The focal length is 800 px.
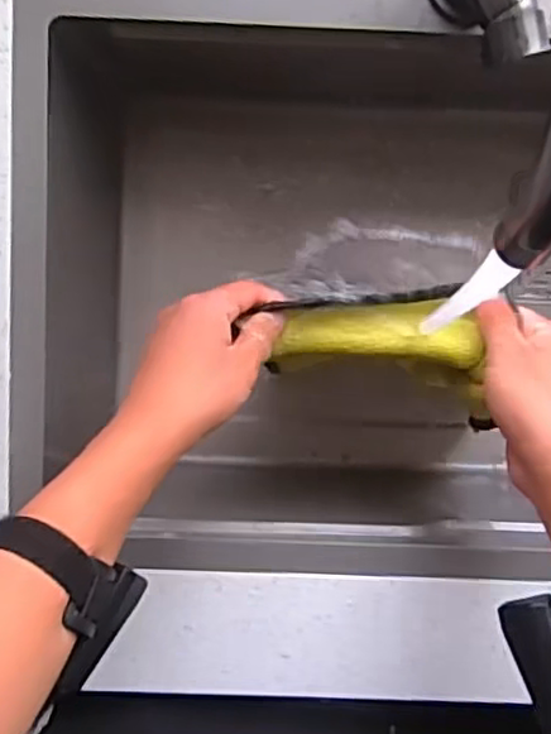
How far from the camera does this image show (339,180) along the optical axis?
73.8 cm

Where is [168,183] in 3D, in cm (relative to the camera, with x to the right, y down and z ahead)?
(-10.0, -17.5, 75.9)

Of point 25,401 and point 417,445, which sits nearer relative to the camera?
point 25,401

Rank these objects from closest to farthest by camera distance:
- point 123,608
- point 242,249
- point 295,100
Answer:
point 123,608, point 295,100, point 242,249

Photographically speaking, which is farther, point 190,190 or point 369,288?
point 190,190

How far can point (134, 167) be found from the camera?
74.9cm

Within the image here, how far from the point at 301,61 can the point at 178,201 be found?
177mm

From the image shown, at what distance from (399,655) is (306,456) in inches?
9.27

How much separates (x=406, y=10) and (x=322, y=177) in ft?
0.745

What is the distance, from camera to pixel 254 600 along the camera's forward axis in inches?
22.65

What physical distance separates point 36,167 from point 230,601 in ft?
1.084

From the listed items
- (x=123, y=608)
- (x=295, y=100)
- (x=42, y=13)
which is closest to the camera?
(x=123, y=608)

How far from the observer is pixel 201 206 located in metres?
0.761

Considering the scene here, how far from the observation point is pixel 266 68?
68.7 cm

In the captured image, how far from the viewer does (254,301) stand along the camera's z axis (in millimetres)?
537

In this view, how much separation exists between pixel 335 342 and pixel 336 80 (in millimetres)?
270

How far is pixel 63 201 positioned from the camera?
57.3cm

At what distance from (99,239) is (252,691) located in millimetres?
377

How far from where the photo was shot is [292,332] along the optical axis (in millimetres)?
555

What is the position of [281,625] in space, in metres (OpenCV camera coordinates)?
(0.005, 0.184, 0.577)

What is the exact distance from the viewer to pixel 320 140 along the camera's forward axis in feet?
2.352

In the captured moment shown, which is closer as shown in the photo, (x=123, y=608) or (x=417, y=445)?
(x=123, y=608)

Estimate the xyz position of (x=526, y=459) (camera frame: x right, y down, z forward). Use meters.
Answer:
(0.144, 0.052, 0.452)
